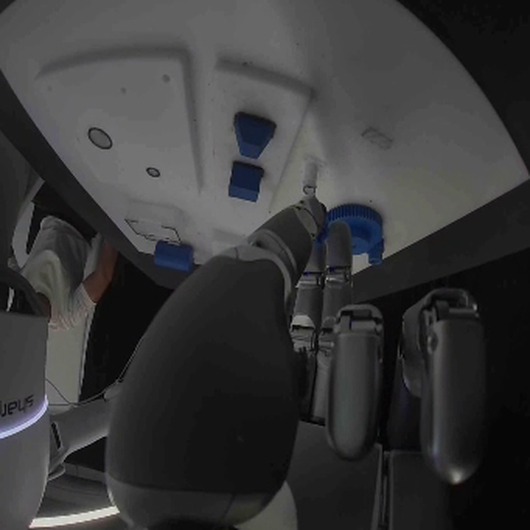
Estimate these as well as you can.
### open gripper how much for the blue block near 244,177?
The width across the blue block near 244,177 works out to 0.8 inches.

